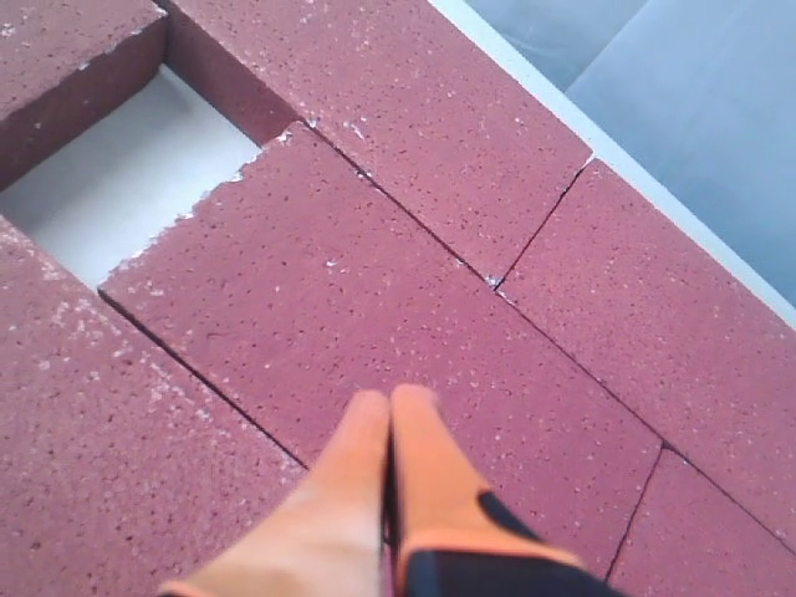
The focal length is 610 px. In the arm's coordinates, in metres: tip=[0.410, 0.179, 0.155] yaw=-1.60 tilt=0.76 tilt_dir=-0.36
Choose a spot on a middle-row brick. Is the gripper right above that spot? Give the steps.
Middle-row brick: at (374, 323)
Going straight down, the gripper lands at: (288, 465)
Offset right in the image ≈ 0.034 m
Offset up in the image ≈ 0.061 m
Image right, in the arm's axes = (cos(yaw), sin(yaw)) = (cos(-1.60), sin(-1.60)) = (-0.029, -1.000)
Image up, in the arm's axes = (-sin(yaw), cos(yaw)) = (1.000, -0.029)
Move = offset right · image right + offset up · image up = 0.034 · (-0.029, -1.000) + 0.061 · (1.000, -0.029) = (0.060, -0.036) m
New position = tip + move = (0.410, 0.179) + (0.060, -0.036) = (0.470, 0.143) m
Distance to move = √(0.060² + (-0.036)²) = 0.070 m
Lined up (within 0.02 m)? 0.070 ≥ 0.02, so no
